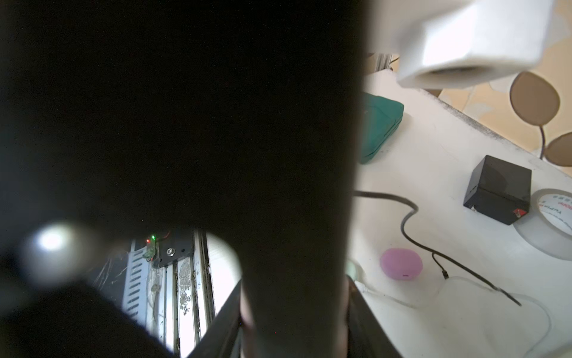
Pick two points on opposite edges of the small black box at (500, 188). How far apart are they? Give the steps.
Actual span: about 10.5 cm
Edge pixels: (491, 217), (510, 162)
Apparent span = sqrt((510 - 491)^2 + (217 - 162)^2) = 58 px
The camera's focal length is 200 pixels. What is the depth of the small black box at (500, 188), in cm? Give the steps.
Depth = focal length * actual span / apparent span = 200 * 10.5 / 58 = 36.2 cm
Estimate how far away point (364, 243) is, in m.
0.354
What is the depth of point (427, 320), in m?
0.280
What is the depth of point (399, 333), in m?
0.274
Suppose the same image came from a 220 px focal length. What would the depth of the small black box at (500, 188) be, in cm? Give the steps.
Depth = focal length * actual span / apparent span = 220 * 10.5 / 58 = 39.8 cm
